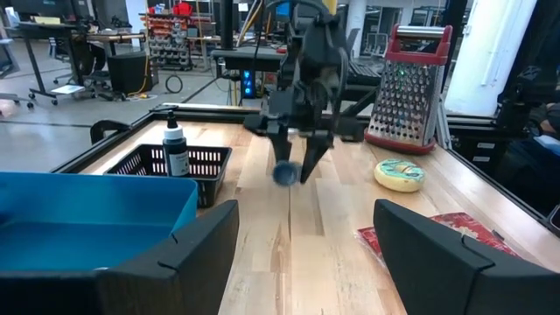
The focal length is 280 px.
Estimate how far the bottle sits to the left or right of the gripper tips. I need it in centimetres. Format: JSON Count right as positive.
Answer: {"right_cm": -16.9}
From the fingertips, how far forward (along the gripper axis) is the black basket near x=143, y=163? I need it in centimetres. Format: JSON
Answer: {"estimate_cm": 33.4}
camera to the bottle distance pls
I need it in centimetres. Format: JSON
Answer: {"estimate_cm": 41.9}
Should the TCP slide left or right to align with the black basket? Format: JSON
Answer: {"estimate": "left"}
